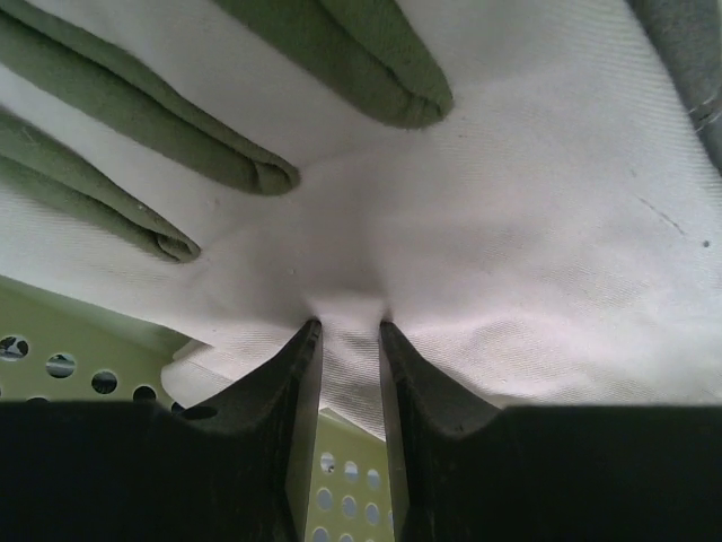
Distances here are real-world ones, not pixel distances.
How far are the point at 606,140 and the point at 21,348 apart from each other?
17.3cm

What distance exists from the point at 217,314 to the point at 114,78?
7.2 cm

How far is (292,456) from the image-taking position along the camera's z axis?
79 mm

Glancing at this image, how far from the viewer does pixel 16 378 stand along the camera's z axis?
13.7cm

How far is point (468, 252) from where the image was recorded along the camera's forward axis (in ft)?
0.348

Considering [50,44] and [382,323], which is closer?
[50,44]

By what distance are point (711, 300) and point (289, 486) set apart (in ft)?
0.387

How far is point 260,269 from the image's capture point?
0.117 metres

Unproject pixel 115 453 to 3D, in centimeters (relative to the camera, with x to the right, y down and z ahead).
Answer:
(-1.7, 1.3, 3.2)

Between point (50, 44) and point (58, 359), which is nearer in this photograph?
point (50, 44)

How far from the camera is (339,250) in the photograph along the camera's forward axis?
109 mm

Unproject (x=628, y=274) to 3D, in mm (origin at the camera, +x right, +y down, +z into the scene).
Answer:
(69, 0, 109)

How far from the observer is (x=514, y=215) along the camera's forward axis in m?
0.097

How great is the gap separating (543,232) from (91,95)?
94 mm

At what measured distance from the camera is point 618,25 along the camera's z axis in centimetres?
6.4

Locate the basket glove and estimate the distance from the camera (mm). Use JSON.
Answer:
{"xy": [508, 226], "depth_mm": 99}

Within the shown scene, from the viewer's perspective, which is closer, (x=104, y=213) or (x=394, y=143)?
(x=394, y=143)

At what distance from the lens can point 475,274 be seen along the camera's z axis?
0.112m
